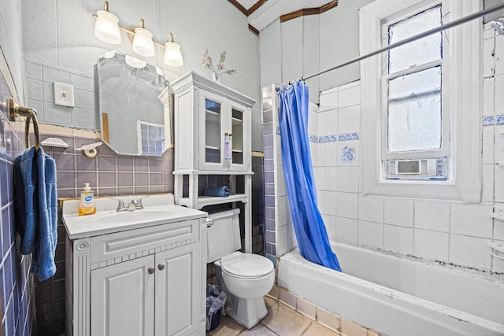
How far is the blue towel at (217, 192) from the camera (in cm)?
173.6
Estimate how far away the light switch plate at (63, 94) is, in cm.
122.8
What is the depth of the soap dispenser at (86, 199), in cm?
122.5
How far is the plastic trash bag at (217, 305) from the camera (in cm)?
147.9
